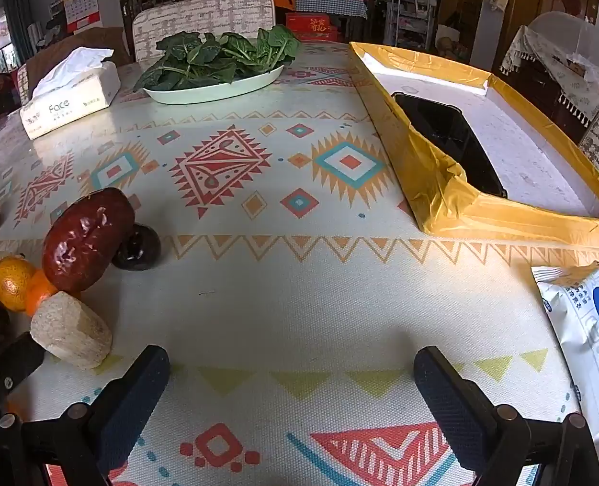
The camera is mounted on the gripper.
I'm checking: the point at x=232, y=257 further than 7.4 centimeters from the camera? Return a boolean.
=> true
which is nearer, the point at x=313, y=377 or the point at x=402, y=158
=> point at x=313, y=377
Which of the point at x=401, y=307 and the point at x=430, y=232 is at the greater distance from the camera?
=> point at x=430, y=232
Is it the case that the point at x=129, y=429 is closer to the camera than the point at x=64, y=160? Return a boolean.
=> true
